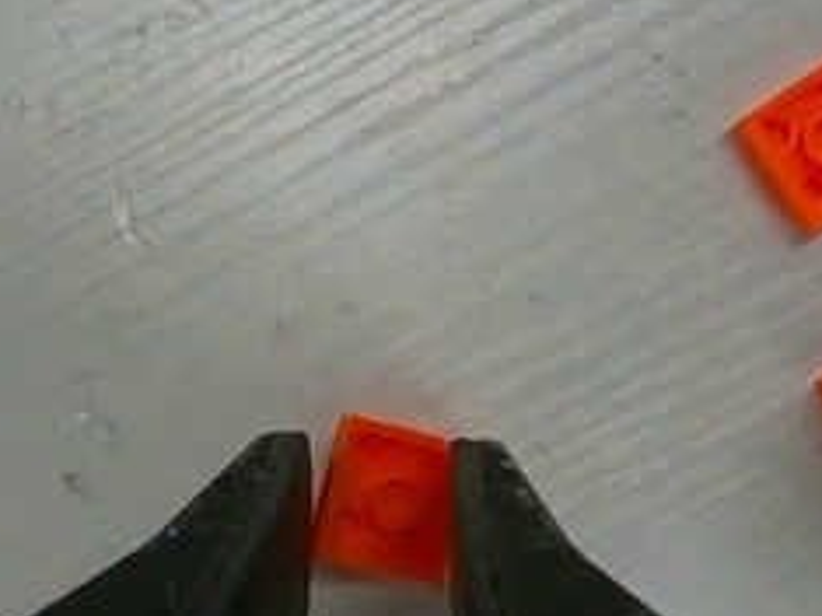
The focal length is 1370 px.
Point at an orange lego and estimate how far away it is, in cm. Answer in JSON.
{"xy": [386, 498], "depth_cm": 15.2}
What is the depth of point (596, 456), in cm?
15.9
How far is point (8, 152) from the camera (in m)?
0.153
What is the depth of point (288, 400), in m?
0.155
